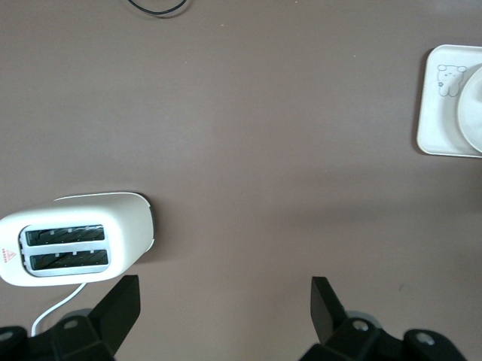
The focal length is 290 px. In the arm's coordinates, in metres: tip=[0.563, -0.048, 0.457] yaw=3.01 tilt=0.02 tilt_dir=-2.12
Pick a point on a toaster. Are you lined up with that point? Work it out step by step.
Toaster: at (76, 244)
Where the gripper would land: (236, 198)
Error right in the image ≈ -0.280 m
Error up in the image ≈ -0.060 m
Image right, in the arm's axes = (cos(yaw), sin(yaw)) = (cos(3.01), sin(3.01)) = (-0.991, 0.131)
Image up, in the arm's axes = (-sin(yaw), cos(yaw)) = (-0.131, -0.991)
Move = error right × image right + error up × image up = -0.280 × (-0.991, 0.131) + (-0.060) × (-0.131, -0.991) = (0.285, 0.023) m
Goal = tip + move = (0.563, -0.048) + (0.285, 0.023) = (0.848, -0.025) m
Length of the move = √(0.285² + 0.023²) = 0.286 m
Lined up (within 0.02 m)? 0.286 ≥ 0.02, so no
